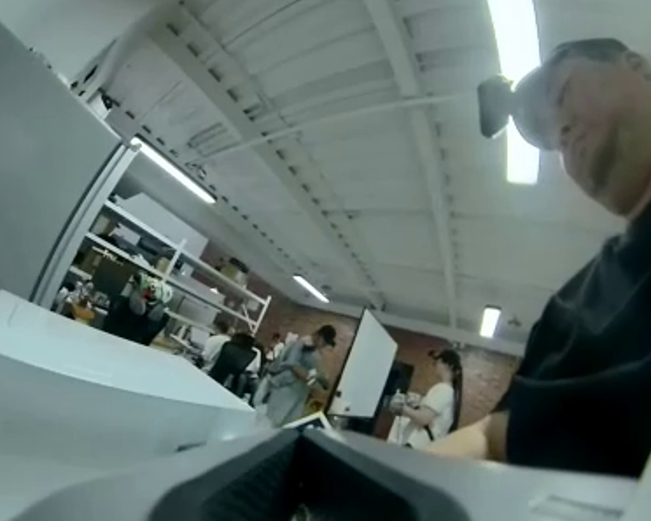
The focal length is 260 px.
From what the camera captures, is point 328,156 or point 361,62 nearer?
point 361,62

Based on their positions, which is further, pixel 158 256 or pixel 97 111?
pixel 158 256

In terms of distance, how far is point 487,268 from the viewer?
306.9 centimetres

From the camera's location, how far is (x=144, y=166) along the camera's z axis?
3.025 m

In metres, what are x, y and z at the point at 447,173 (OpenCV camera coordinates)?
(1.020, -0.735, 2.162)

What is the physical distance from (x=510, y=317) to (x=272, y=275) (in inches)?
157.61

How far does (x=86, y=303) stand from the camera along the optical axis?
1.847m

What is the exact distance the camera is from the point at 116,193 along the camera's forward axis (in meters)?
3.607

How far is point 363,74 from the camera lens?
1655 mm

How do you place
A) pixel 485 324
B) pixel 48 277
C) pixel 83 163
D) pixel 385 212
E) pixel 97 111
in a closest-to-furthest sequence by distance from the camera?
1. pixel 48 277
2. pixel 83 163
3. pixel 97 111
4. pixel 385 212
5. pixel 485 324

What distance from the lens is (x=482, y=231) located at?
2.579 metres

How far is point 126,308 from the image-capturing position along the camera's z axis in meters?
1.649

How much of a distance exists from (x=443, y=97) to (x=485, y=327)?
10.534 feet

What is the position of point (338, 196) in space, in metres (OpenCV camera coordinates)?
(0.152, -0.713, 2.974)

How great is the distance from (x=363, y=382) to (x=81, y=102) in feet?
8.140

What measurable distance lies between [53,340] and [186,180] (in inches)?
115.76

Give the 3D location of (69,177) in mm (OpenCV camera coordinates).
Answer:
(-649, -246, 497)

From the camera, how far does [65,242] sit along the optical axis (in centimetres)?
50.2

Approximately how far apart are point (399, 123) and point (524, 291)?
2.724 meters

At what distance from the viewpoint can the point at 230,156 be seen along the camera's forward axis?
2.835 metres

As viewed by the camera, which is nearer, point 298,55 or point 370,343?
point 298,55

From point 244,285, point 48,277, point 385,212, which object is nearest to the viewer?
point 48,277

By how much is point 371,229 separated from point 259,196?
1.509 meters
